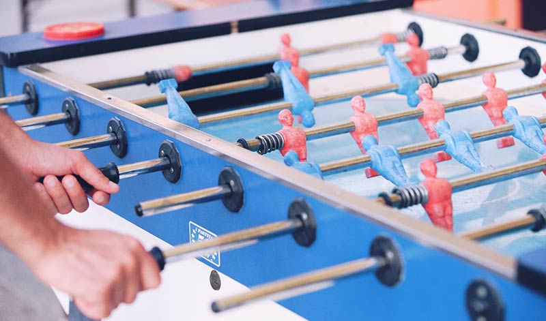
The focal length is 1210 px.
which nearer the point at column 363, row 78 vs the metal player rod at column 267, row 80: The metal player rod at column 267, row 80.
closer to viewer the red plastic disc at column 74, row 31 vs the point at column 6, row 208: The point at column 6, row 208.
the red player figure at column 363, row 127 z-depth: 1.71 m.
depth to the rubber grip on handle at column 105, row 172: 1.53 m.
